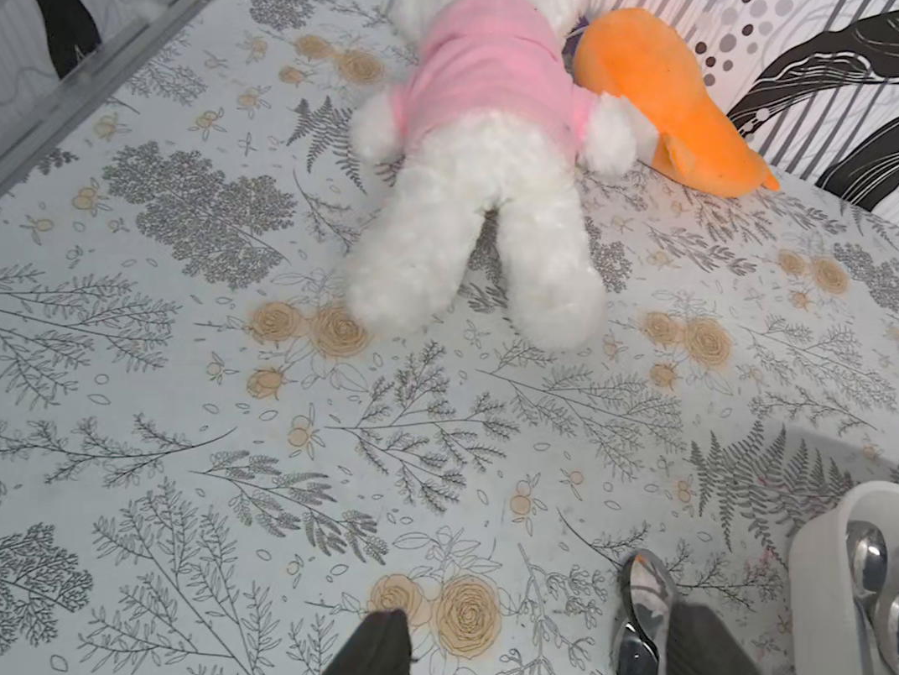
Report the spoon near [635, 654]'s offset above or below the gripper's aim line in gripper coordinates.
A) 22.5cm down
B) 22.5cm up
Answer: A
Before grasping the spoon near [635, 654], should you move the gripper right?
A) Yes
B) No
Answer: A
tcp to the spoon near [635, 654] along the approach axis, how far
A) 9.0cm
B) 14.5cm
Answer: B
